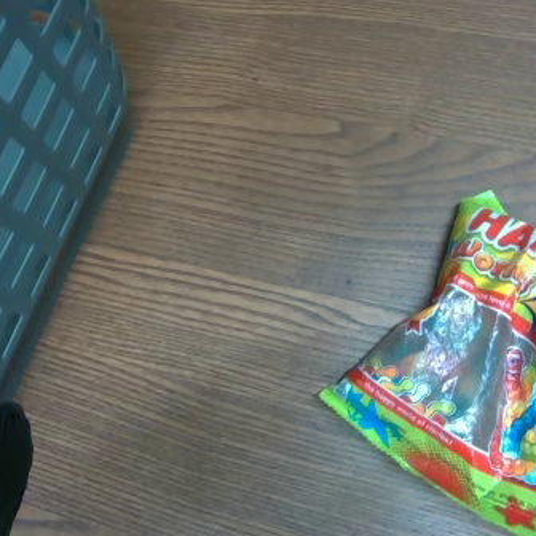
Q1. L/R offset to the candy bag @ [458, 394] from the tips in inches? Round it.
A1. right by 3

Q2. Can you tell how far the candy bag is from the camera in inches? Round it.
A2. 10

